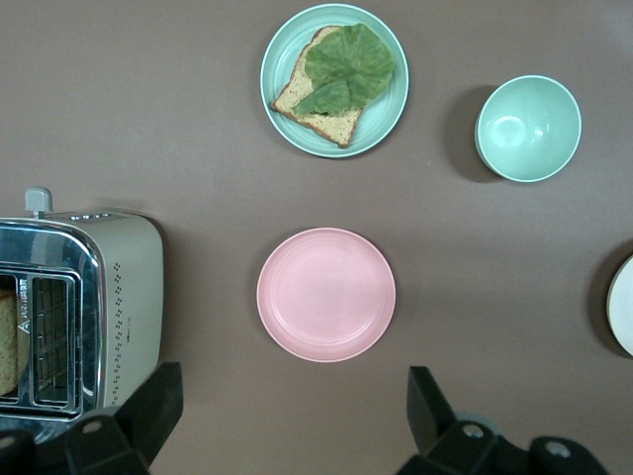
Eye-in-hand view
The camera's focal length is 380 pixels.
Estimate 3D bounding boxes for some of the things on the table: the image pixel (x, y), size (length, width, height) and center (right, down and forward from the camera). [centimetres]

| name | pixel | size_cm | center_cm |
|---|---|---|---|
| mint green bowl | [529, 129] | [12.9, 12.6, 5.0] | [28.2, -14.5, 51.8] |
| mint green plate | [384, 113] | [20.0, 19.8, 1.6] | [2.4, -21.2, 52.8] |

